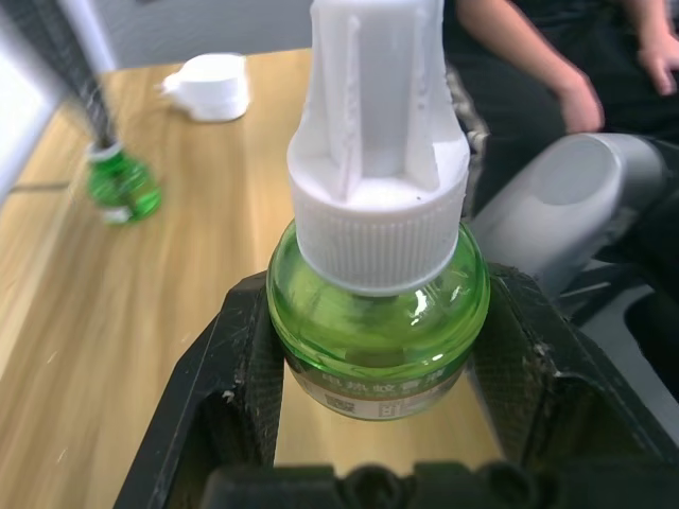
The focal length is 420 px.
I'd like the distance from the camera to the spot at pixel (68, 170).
34.6 cm
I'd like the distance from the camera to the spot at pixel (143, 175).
29.5 cm
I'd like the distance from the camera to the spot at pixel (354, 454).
17.1 cm
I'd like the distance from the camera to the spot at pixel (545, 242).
32.8 cm
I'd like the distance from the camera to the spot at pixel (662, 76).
80.8 cm
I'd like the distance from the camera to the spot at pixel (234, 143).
36.1 cm
